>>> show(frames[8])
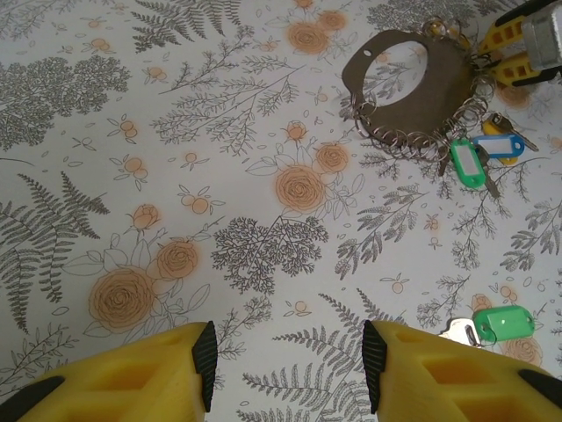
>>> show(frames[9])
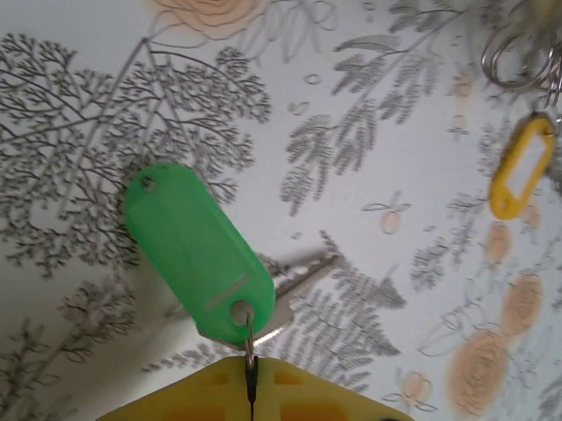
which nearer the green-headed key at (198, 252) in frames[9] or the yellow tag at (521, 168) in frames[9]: the green-headed key
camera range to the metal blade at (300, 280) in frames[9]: 131 millimeters
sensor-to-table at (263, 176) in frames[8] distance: 271 millimeters
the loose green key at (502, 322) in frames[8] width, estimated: 23 millimeters
